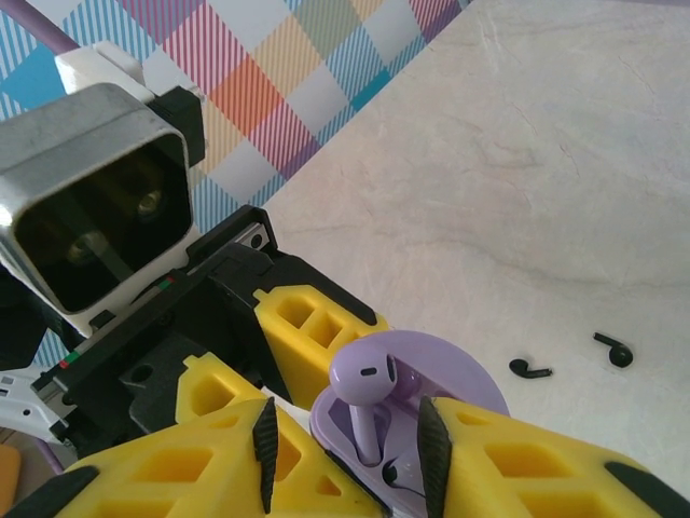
- depth to pixel <185, 262>: 15 centimetres.
- Euclidean the lilac earbud located at <364, 394>–the pale marbled bench located at <518, 162>: 44 centimetres.
- the pale marbled bench located at <518, 162> vs the lilac earbud located at <364, 394> closest: The lilac earbud.
